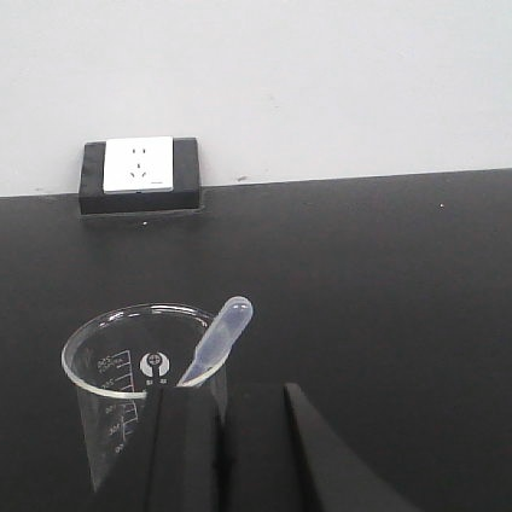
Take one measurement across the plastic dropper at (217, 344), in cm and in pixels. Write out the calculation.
Real size ≈ 1.3 cm
Edges: (203, 336), (230, 352)
Size in pixels = √((230 - 203)² + (352 - 336)²) = 31 px
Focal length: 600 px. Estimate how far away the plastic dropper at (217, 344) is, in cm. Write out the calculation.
Distance = focal length × real size / size in pixels = 600 × 1.3 / 31 = 25.2 cm
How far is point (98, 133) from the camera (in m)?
0.769
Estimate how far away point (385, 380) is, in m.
0.394
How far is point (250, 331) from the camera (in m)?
0.460
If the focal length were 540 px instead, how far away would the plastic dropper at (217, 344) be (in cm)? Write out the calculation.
Distance = focal length × real size / size in pixels = 540 × 1.3 / 31 = 22.6 cm
